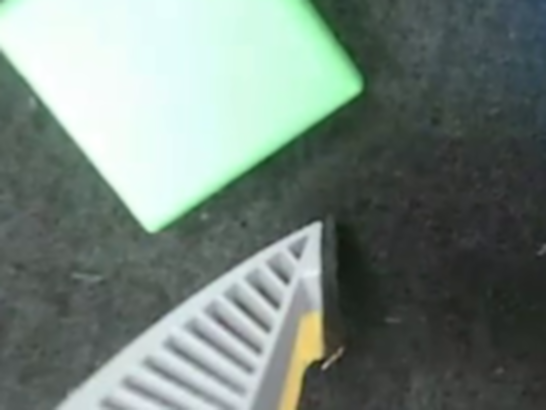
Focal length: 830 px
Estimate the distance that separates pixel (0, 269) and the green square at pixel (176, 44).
About 46mm.
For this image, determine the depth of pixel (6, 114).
That's 122mm.
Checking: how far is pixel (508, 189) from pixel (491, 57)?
Estimated: 20mm.
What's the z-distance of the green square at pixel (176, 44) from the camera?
Roughly 107mm.
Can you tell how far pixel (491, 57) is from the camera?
113mm, roughly.
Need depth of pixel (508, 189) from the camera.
119mm from the camera.
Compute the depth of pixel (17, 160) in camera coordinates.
Depth: 124mm.
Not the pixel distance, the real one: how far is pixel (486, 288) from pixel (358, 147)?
Looks like 29mm.
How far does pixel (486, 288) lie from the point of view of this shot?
Roughly 124mm from the viewpoint.
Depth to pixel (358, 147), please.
Maybe 119mm.
